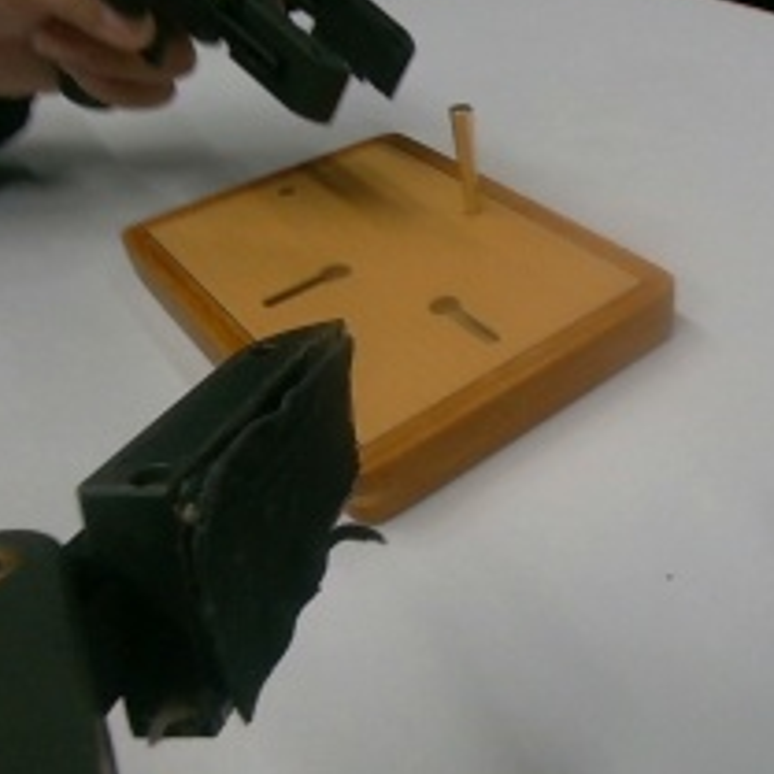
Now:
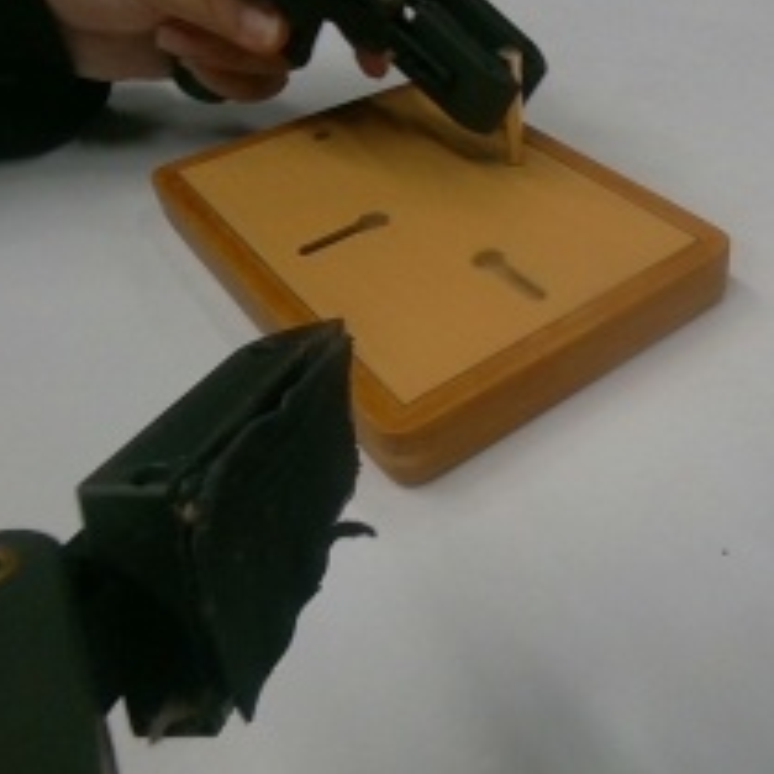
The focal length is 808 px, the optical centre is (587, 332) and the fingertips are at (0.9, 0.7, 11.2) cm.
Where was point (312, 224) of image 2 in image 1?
[276, 276]
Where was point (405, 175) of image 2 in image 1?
[364, 228]
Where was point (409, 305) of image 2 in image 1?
[368, 351]
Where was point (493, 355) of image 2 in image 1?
[449, 396]
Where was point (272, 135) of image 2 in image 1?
[235, 193]
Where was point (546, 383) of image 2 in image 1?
[500, 421]
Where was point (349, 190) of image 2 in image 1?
[311, 244]
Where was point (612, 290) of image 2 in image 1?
[562, 331]
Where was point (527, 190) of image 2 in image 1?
[481, 239]
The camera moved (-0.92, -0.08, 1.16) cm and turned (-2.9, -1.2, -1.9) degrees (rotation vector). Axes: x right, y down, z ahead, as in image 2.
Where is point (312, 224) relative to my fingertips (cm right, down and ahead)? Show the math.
In image 1: (276, 276)
Lens distortion: small
Corrected for the turn = (276, 276) rotated by (2.9, 1.2, 1.9) degrees = (296, 225)
Parallax in x = 296 - 312 = -16 px
Pixels from centre = 296 - 587 = -291 px
Depth = (focal length × move right - pixels from centre × move ahead) / parallax = (808 × (-0.92) - (-291) × 1.16) / (-16) = (-743.36 - (-337.56)) / (-16) = -405.8 / (-16) = 25.4 cm
Right of the camera = (x - centre x) × depth / focal length = (312 - 587) × 25.4 / 808 = -8.6 cm
Down from the camera = (y - centre y) × depth / focal length = (224 - 332) × 25.4 / 808 = -3.4 cm
Offset = (right, down, depth) - fingertips = (-8.6, -3.4, 25.4) - (0.9, 0.7, 11.2) = (-9.5, -4.1, 14.2) cm
Would closing now pinch that exact spot? no
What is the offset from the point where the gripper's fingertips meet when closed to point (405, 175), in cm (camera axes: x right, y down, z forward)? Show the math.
In image 1: (364, 228)
Lens distortion: small, but the point shifts too little to triangulate reliably
Estimated depth ≈ 27.7 cm
Right of the camera = (x - centre x) × depth / focal length = (405 - 587) × 27.7 / 808 = -6.2 cm
Down from the camera = (y - centre y) × depth / focal length = (175 - 332) × 27.7 / 808 = -5.4 cm
Offset = (right, down, depth) - fingertips = (-6.2, -5.4, 27.7) - (0.9, 0.7, 11.2) = (-7.1, -6.1, 16.5) cm
Would closing now pinch that exact spot? no
